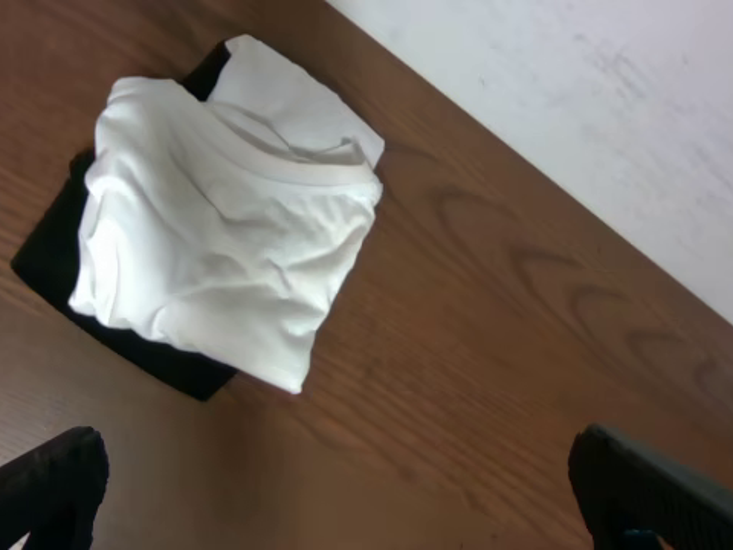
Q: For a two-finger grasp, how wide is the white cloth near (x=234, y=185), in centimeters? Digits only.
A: 18.1
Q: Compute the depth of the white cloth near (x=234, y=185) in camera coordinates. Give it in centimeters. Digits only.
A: 32.7
